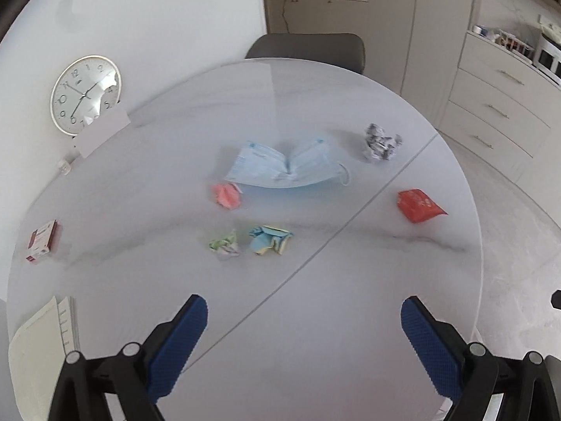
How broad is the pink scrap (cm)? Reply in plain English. The pink scrap: about 4.0 cm.
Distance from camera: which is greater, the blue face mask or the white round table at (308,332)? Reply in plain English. The more distant is the blue face mask.
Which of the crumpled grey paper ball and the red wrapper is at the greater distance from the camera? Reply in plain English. I'd go with the crumpled grey paper ball.
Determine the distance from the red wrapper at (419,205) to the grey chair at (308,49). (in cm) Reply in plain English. Looks like 78.3 cm.
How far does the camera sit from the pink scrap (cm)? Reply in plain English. It's about 32.8 cm away.
